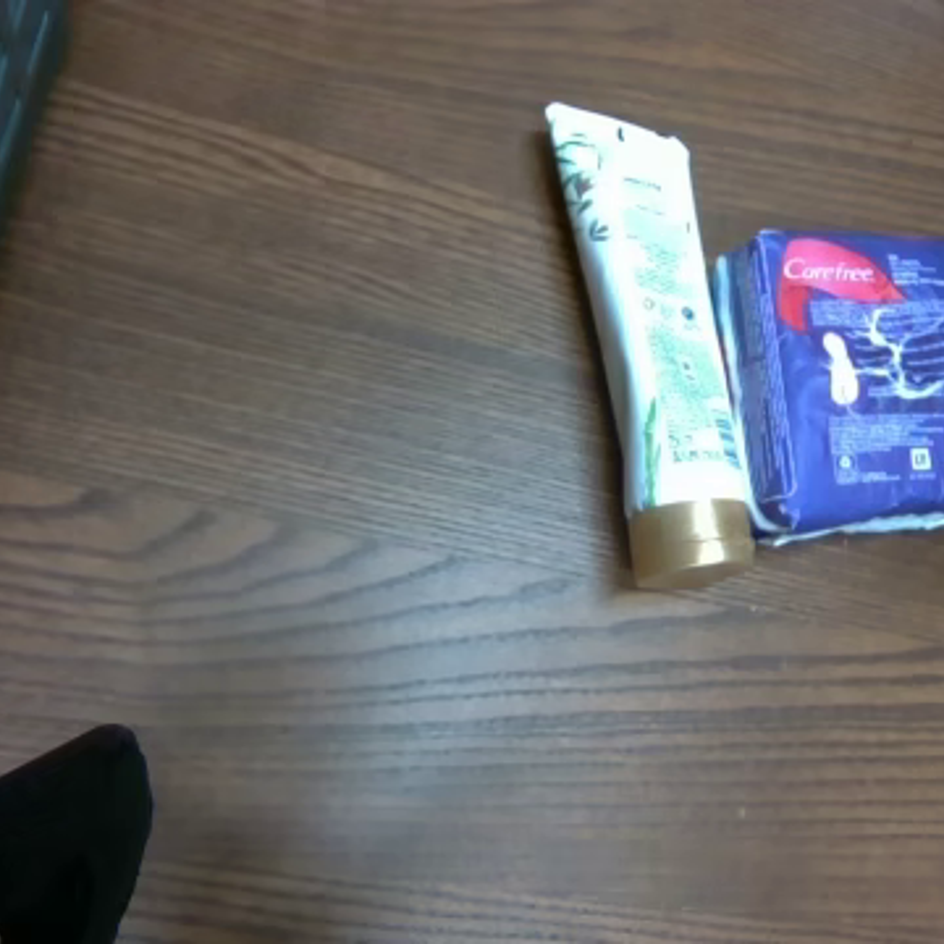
Measured only along the gripper's pointing direction, how far away from the fingertips is the crinkled blue packet seen at (877, 389), in centimeters? Digits only.
25.1
Measured only along the gripper's pointing direction, how far away from the fingertips is the tube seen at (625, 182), in centimeters? Digits only.
31.1
left or right of the gripper, the tube?
right
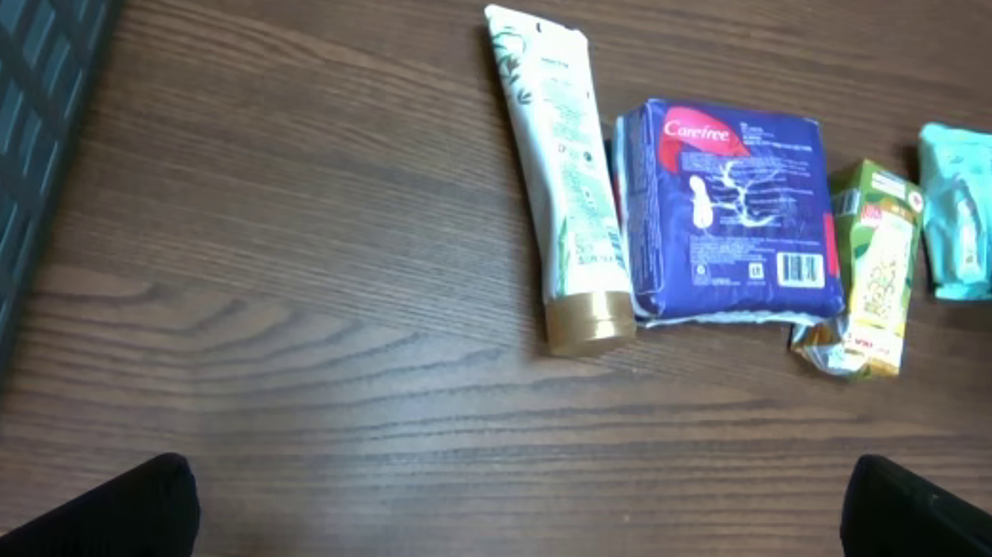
Measured only along the gripper's pointing direction, how far away from the fingertips is the printed barcode seen at (801, 267), in centimeters? Digits only.
24.5
Measured only along the gripper's pointing direction, how far away from the fingertips is the green packet seen at (852, 345), in centimeters? Digits only.
24.3
left or right of the gripper, the green packet seen at (852, 345)?
right
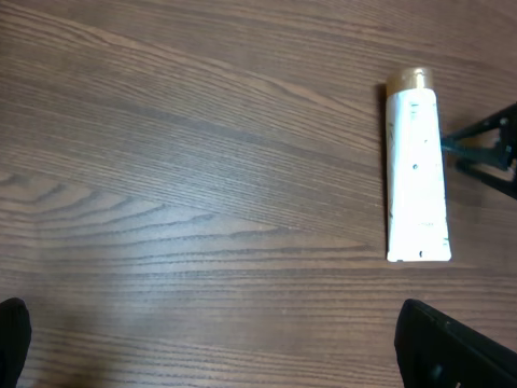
Measured only along the gripper's pointing direction, how far away from the fingertips is the tube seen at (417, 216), in centimeters? Digits only.
24.9
left or right of the gripper, the tube?
right
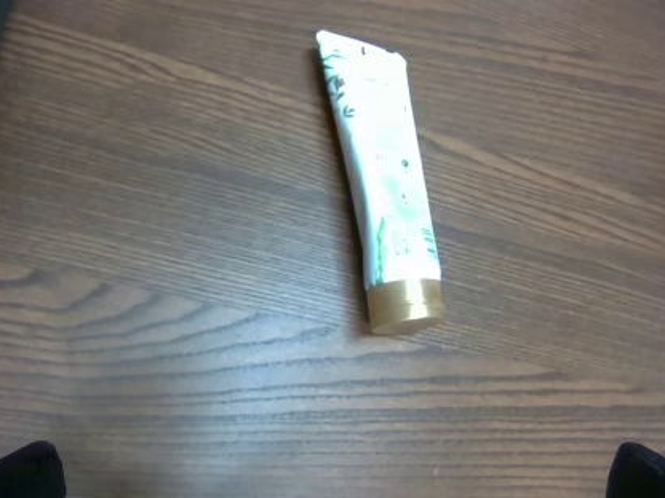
Measured only along the gripper's pointing direction, how far away from the fingertips is the tube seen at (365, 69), in centimeters? Digits only.
31.5
left or right of the gripper, the tube?
right
